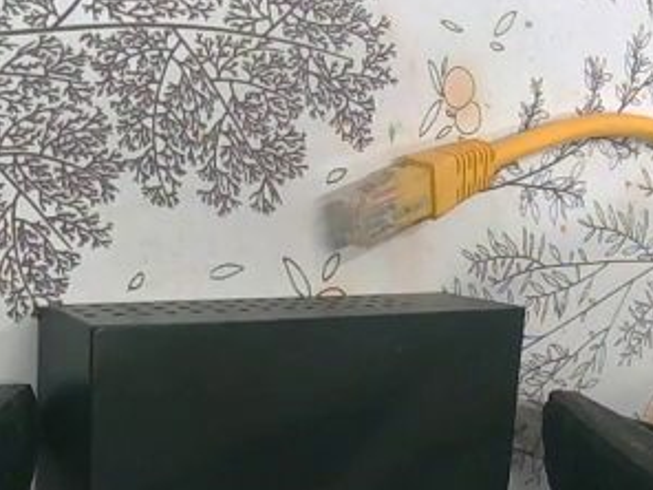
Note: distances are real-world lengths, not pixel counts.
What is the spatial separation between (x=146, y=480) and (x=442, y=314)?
6.9 centimetres

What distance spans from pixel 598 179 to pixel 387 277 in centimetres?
7.9

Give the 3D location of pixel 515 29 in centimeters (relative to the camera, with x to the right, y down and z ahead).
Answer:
(4.6, -5.2, 21.6)

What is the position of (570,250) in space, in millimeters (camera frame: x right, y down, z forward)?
(66, 2, 237)

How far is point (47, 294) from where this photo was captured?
15.0cm

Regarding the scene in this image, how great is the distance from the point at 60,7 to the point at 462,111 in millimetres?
98

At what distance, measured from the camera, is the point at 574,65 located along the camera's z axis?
0.231 metres

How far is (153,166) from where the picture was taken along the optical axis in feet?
0.528

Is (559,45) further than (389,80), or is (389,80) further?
(559,45)

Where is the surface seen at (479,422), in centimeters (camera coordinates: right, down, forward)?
(3.3, 3.8, 18.3)

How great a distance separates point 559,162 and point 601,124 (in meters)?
0.015

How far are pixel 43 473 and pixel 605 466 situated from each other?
0.093m

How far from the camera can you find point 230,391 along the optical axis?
146 millimetres

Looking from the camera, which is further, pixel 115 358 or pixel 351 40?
pixel 351 40

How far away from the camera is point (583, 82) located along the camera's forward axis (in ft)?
0.767

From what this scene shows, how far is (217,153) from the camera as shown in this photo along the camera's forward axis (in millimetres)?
169

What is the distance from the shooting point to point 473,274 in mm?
215

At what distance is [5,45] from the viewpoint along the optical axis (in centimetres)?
14.3

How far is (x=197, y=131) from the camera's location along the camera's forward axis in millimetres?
166

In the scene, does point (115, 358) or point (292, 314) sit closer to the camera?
point (115, 358)

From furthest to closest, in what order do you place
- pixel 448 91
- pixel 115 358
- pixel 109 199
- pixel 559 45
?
pixel 559 45, pixel 448 91, pixel 109 199, pixel 115 358

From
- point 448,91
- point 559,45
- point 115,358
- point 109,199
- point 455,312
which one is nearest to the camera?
point 115,358

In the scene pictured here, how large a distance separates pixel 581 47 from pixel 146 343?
0.492 ft
